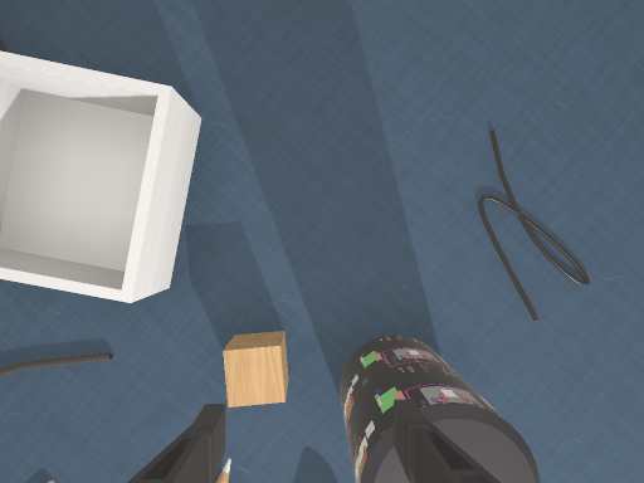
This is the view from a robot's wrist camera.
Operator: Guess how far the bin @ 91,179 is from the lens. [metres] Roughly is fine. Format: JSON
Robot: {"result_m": 0.25}
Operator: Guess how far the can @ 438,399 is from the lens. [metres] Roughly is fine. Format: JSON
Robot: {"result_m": 0.16}
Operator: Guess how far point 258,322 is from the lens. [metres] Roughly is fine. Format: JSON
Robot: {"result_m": 0.25}
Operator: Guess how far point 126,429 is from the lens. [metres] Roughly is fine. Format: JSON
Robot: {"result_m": 0.25}
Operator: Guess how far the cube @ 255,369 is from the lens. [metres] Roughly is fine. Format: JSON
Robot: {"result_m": 0.22}
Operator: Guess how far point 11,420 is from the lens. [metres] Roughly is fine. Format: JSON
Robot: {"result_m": 0.25}
